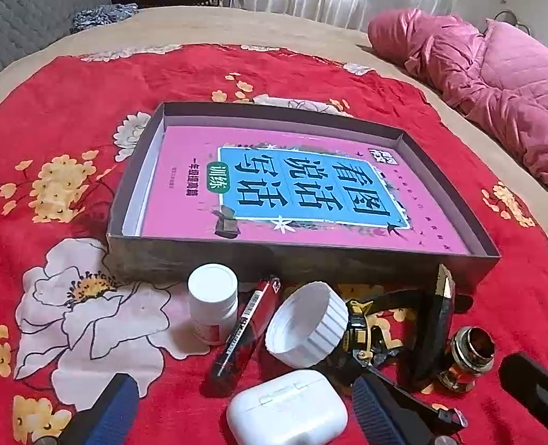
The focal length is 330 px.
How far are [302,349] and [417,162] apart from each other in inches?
11.79

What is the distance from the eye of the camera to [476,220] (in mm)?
268

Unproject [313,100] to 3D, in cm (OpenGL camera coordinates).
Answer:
(6.1, 18.7, -46.8)

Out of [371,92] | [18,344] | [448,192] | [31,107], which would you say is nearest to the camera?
[18,344]

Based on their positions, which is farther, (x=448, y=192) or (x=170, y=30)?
(x=170, y=30)

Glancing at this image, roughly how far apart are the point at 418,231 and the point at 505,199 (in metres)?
0.246

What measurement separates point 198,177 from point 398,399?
231 mm

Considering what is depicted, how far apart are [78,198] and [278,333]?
0.211 m

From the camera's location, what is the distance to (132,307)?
179mm

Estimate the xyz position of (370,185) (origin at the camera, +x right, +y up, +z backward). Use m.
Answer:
(0.098, 0.041, -0.322)

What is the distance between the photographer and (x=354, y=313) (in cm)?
17.3

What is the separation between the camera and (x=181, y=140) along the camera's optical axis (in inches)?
12.84

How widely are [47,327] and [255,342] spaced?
12.2 centimetres

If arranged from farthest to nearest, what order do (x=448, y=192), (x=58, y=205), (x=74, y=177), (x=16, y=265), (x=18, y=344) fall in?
1. (x=448, y=192)
2. (x=74, y=177)
3. (x=58, y=205)
4. (x=16, y=265)
5. (x=18, y=344)

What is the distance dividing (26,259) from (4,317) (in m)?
0.045

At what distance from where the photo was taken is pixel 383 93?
0.589m

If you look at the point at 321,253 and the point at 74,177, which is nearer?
the point at 321,253

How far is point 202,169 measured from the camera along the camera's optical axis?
290 mm

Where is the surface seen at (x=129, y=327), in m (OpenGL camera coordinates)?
(-0.082, -0.057, -0.163)

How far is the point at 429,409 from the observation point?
0.470 feet

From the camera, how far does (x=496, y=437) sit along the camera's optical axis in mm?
147

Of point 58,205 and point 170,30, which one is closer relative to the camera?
point 58,205

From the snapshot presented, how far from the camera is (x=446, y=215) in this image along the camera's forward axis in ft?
1.005
